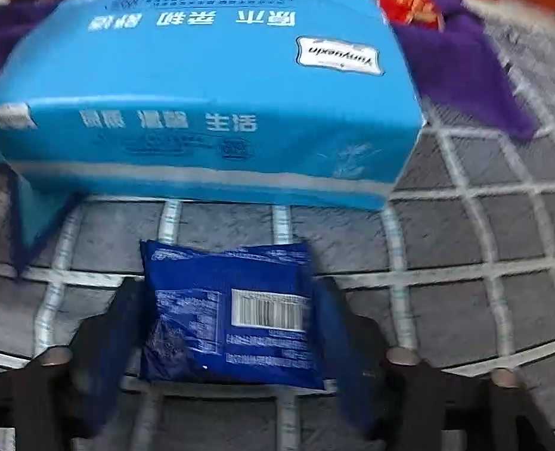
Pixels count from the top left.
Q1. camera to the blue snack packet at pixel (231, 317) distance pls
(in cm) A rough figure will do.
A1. Approximately 11 centimetres.

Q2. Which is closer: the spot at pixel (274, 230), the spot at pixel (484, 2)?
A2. The spot at pixel (274, 230) is closest.

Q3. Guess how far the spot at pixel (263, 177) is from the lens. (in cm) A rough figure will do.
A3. Close to 12 centimetres.

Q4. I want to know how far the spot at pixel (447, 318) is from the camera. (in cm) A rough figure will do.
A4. 12 centimetres from the camera.

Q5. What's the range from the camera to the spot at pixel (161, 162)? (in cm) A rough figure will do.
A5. Depth: 12 centimetres.

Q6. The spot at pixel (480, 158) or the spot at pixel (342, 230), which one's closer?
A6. Should be the spot at pixel (342, 230).

